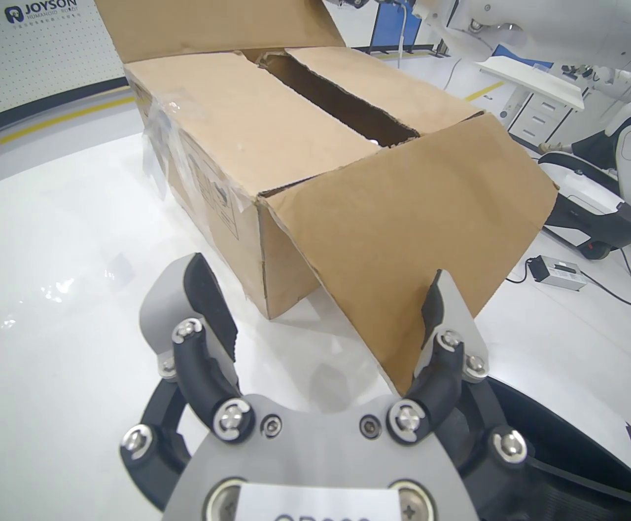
**Could you figure out which of pixel <463, 271> and pixel <254, 474> is farther away?**
I think pixel <463, 271>.

**Now determine: pixel <94, 91> or pixel <177, 99>, which is farther from the camera?**
My answer is pixel <94, 91>.

**Which is nearer to us in this shot, pixel <170, 125> or pixel <333, 223>?**
Pixel <333, 223>.

**camera to pixel <288, 163> distance pls
Give it in centimetres.**
About 14.4 centimetres from the camera.

**How far apart, point to point, are pixel <177, 99> and pixel <463, 271>, in centimetres?**
Around 24.6 centimetres.

**Between pixel <170, 125> and pixel <254, 474>, how far is it, in centimetres?**
About 21.1 centimetres.

**Can you estimate how far pixel <288, 163> is from pixel <333, 223>, in centimetres?**
Somewhere around 4.9 centimetres.

